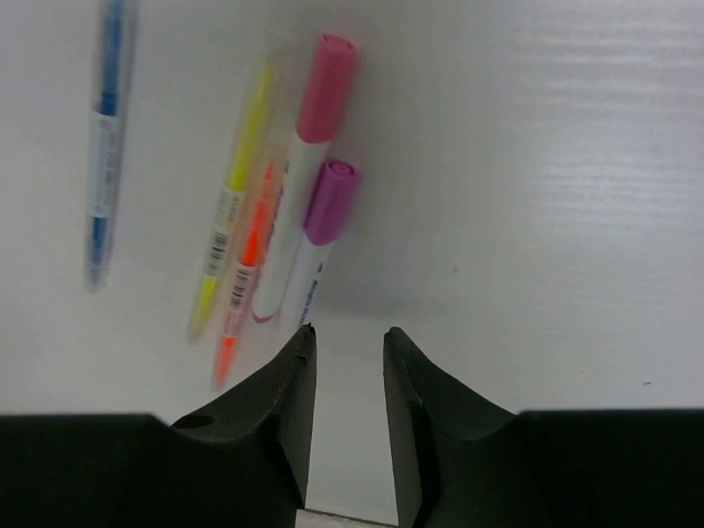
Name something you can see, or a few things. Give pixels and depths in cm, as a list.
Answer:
- blue pen (104, 127): 16.3 cm
- orange pen (245, 276): 19.1 cm
- purple cap (329, 201): 15.8 cm
- pink cap (325, 87): 13.6 cm
- yellow pen (238, 190): 16.7 cm

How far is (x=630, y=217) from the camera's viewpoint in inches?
5.69

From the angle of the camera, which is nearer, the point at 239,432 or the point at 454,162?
the point at 239,432

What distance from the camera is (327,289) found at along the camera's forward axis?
0.191m

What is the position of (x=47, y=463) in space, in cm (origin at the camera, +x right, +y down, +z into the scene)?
(-2.2, 1.4, 3.2)

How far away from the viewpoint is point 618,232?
0.148 meters

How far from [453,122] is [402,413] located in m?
0.091

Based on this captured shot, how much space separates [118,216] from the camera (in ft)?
0.624

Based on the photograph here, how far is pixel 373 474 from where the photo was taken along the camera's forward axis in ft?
0.901

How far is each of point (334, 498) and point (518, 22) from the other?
11.70 inches

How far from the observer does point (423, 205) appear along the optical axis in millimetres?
158

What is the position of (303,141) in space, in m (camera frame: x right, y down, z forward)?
(-0.016, -0.040, 0.147)

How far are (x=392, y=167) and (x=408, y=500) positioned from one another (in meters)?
0.103

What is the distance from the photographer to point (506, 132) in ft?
0.449

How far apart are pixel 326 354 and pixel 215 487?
0.168 metres

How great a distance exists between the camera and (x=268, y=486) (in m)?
0.062

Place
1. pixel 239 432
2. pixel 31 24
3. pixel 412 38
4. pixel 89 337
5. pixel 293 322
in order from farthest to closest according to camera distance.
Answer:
pixel 89 337 → pixel 293 322 → pixel 31 24 → pixel 412 38 → pixel 239 432
